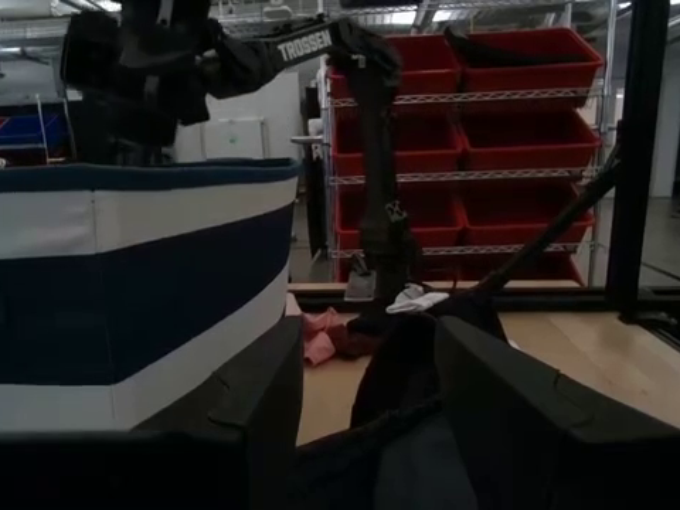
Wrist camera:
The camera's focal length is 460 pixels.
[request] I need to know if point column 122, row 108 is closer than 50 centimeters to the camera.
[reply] yes
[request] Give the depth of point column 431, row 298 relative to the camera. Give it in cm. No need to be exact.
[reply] About 69 centimeters from the camera.
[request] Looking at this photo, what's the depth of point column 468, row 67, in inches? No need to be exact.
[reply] Close to 39 inches.
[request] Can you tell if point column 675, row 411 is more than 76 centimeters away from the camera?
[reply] no
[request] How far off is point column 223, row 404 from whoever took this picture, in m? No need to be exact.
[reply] Depth: 0.06 meters.
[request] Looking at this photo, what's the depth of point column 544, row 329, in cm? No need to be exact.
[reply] It's about 67 centimeters away.
